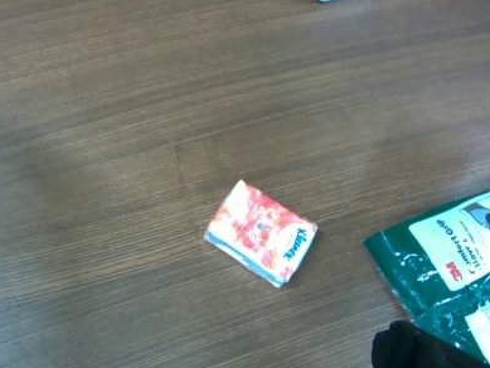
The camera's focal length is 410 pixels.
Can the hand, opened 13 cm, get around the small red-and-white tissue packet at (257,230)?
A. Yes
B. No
A
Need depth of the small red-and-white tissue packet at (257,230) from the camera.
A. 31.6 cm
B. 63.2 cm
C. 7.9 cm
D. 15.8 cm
A
